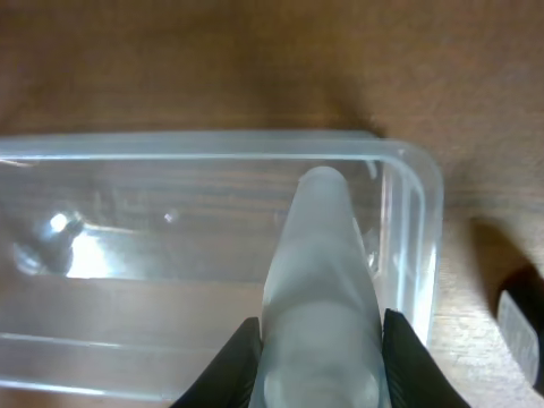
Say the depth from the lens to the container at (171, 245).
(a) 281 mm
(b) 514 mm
a
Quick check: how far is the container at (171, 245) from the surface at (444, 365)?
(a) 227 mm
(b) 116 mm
a
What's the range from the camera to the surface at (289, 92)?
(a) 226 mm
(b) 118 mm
a
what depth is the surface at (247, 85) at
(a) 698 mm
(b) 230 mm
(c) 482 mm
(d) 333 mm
b
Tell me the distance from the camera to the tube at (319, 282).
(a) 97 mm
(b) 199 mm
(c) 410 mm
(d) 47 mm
a
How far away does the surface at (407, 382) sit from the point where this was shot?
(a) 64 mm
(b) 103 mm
a
